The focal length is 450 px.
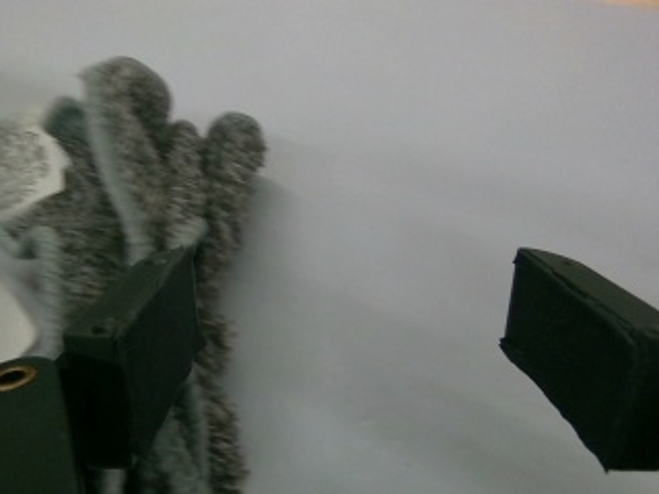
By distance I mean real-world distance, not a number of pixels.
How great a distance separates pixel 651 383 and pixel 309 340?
0.12m

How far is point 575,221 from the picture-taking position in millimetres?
179

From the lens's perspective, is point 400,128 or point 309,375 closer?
point 309,375

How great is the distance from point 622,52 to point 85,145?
237 millimetres

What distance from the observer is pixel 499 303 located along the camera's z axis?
0.554 ft

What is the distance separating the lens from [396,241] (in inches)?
7.25

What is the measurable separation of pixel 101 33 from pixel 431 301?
260 mm

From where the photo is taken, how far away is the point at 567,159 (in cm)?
19.0

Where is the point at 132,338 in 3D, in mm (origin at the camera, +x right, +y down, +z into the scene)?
(-30, 14, 67)

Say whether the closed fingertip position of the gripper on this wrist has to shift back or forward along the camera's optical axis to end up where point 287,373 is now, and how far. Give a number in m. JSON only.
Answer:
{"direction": "forward", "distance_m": 0.050}

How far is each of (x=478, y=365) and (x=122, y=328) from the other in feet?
0.42

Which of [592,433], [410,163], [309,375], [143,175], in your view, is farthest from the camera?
[410,163]

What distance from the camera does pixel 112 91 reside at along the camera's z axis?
0.440 feet

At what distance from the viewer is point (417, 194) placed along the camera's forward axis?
7.54 inches

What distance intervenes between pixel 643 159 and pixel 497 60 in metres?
0.08

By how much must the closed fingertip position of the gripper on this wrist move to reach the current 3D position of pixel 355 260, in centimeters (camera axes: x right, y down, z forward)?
(0.5, -0.1, 7.0)

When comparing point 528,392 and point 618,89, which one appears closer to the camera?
point 528,392

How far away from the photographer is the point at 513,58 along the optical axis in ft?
0.73

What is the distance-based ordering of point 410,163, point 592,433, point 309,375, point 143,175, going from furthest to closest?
point 410,163, point 309,375, point 143,175, point 592,433

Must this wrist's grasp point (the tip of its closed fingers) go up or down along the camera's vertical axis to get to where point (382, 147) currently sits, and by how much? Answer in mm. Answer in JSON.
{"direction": "up", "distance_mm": 52}

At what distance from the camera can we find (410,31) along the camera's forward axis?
0.801 feet

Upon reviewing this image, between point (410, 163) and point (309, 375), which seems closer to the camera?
point (309, 375)

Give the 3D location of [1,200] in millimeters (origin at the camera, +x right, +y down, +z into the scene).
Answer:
(-105, -15, 139)

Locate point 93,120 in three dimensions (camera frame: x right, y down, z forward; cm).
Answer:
(-7.0, -3.8, 13.1)

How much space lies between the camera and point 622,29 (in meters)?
0.22

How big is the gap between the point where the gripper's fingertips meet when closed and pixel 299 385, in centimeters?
6.6
